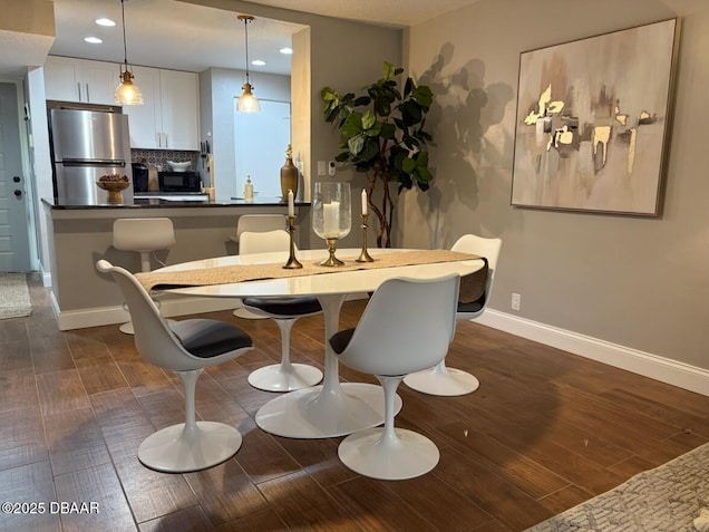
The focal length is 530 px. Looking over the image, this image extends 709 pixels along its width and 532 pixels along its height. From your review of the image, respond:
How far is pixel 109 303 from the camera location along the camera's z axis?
4024 millimetres

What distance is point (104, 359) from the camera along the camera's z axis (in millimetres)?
3269

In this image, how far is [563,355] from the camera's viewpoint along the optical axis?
11.3 feet

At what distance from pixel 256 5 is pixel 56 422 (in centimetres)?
323

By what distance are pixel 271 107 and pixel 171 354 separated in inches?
212

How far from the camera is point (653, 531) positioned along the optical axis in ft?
5.66

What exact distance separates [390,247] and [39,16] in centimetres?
329

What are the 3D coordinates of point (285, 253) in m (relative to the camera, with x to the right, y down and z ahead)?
(-0.36, -0.06, 2.77)

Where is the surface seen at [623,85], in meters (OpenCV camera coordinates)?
(1.55, -1.04, 3.03)

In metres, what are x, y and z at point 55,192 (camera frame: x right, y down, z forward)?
(-3.16, -0.78, 5.57)

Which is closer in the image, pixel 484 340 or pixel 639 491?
pixel 639 491

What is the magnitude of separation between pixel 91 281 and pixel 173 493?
2503mm

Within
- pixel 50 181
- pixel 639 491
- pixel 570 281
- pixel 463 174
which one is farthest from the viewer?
pixel 50 181

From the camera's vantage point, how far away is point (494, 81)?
3.89 meters

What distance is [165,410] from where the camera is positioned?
2586 mm

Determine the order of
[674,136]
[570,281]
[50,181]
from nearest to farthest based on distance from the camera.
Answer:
[674,136] → [570,281] → [50,181]

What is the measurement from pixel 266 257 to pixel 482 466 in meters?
1.37

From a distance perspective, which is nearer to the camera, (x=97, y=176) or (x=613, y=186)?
(x=613, y=186)

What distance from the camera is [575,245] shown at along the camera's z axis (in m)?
3.43

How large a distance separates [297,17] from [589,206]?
2.70 metres

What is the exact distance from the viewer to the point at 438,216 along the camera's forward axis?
4.55 m

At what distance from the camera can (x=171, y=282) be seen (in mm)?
1916

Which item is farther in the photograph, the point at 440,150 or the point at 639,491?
the point at 440,150
